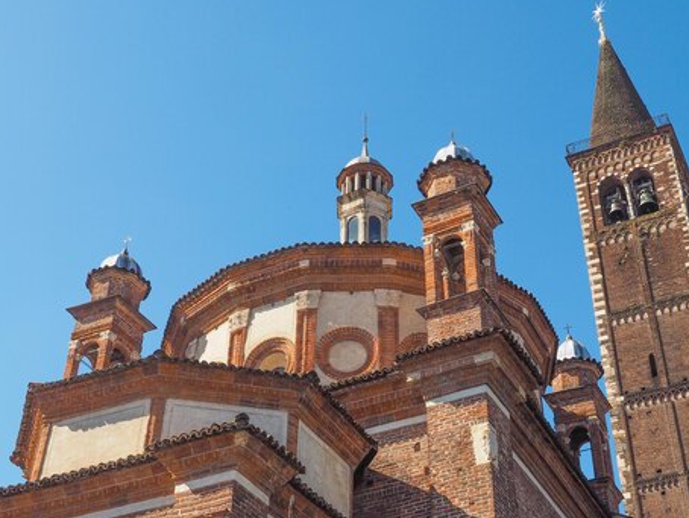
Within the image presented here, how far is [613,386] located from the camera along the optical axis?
41271 millimetres

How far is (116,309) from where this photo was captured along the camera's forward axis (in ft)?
64.9

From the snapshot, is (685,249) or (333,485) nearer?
(333,485)

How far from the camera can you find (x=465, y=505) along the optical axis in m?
14.1

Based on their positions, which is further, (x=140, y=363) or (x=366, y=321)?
(x=366, y=321)

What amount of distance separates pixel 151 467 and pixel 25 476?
508 cm

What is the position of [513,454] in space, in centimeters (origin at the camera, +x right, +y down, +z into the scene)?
(275, 318, 1562)

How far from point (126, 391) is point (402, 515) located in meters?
4.70

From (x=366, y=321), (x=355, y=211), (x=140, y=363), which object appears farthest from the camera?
(x=355, y=211)

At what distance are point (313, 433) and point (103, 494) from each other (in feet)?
10.6

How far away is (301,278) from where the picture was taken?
20.3 metres

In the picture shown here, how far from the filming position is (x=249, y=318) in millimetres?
20468

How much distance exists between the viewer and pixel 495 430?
48.4ft

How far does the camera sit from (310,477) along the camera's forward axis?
14.5 metres

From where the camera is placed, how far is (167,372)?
14536 millimetres

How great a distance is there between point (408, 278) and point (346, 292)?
132cm

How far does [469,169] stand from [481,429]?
18.8ft

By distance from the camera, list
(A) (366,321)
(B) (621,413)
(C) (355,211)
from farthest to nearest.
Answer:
(B) (621,413)
(C) (355,211)
(A) (366,321)

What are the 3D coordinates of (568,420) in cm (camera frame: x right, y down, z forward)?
(518, 373, 2224)

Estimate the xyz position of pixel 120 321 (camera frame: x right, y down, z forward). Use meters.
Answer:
(-4.50, 1.26, 19.84)

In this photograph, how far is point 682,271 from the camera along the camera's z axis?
43.2 m

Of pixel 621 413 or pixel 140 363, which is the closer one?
pixel 140 363

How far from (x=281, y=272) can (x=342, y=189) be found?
5792 mm
